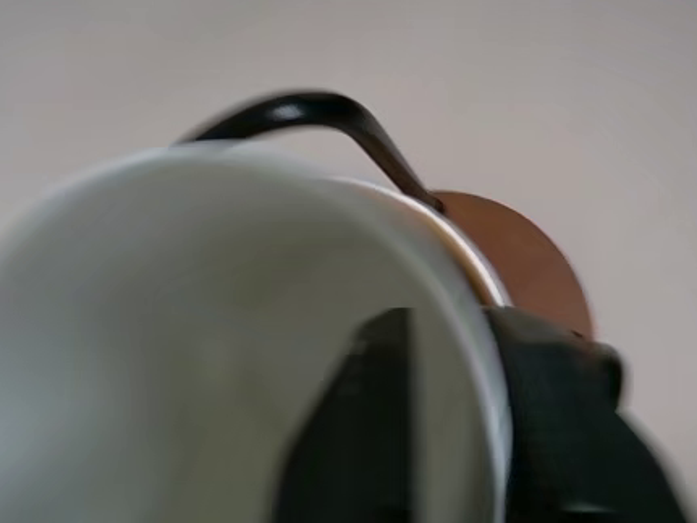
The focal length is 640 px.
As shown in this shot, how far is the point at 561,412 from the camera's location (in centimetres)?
6.4

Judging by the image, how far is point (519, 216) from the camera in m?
0.229

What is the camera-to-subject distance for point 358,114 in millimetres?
106

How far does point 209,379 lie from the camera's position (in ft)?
0.392

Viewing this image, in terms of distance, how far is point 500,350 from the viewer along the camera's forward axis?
0.242 ft

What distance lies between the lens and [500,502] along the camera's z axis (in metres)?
0.067

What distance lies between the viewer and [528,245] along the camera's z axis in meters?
0.226

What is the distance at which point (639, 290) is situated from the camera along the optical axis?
0.217 metres

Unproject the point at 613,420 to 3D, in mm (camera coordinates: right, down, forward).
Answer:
(27, 16, 63)

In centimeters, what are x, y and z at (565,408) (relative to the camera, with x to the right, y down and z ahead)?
(2.2, 1.5, 6.5)

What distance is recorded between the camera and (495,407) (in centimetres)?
7.0

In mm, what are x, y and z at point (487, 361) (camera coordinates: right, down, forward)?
(16, 12, 74)
